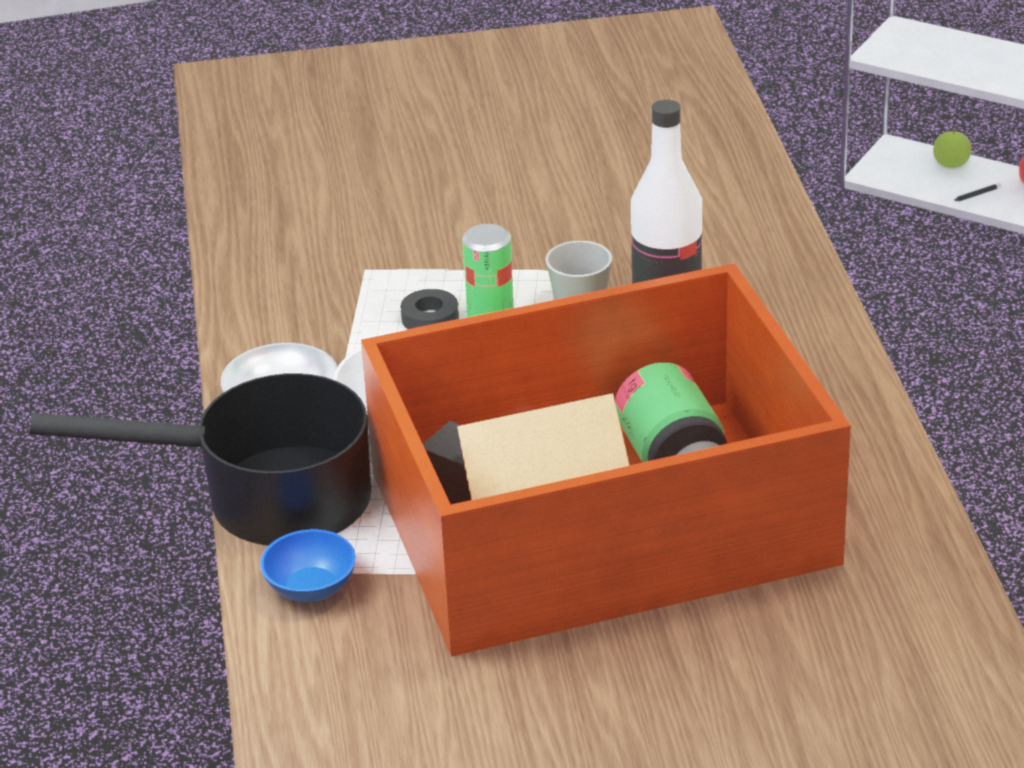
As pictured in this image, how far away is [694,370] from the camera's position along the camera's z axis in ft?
8.374

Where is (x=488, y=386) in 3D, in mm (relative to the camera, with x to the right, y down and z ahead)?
(-24, 3, 2484)

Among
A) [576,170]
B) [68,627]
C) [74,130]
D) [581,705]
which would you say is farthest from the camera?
[74,130]

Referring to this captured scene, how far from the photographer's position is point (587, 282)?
267.7 centimetres

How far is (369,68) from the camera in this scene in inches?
127.69

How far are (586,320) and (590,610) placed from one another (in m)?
0.329

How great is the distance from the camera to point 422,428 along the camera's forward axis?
248.9 cm

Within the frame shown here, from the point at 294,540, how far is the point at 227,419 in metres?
0.177

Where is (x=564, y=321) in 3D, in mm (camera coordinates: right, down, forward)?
(54, -64, 2466)

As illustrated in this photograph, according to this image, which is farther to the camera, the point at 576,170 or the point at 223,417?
the point at 576,170

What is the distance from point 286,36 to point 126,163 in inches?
22.40

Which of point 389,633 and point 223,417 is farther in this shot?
point 223,417

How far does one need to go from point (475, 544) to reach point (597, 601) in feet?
0.506

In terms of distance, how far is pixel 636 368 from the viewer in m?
2.528

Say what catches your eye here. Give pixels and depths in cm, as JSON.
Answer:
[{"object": "pot", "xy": [263, 441], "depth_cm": 254.3}, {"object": "can", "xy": [487, 269], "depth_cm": 263.2}]

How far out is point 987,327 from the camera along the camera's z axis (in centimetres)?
406.4

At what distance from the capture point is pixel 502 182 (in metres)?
2.988

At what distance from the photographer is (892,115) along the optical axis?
15.283 feet
